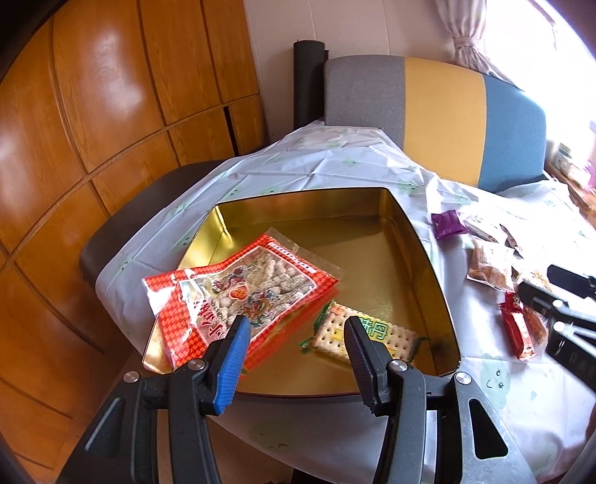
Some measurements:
Prompt: How far would I have to move to get from the point at (216, 153) to the point at (284, 222) in a straight line?
Options: 454 millimeters | 638 millimeters | 897 millimeters
Response: 897 millimeters

Prompt: How far would I have to move to get from the point at (390, 206) to the point at (443, 206) in a straight line?
Options: 34 millimeters | 17 millimeters | 69 millimeters | 142 millimeters
Response: 142 millimeters

Prompt: How far would I have to move to get from the point at (257, 211) to the point at (332, 371) in a straight line?
Options: 501 millimeters | 262 millimeters
Response: 262 millimeters

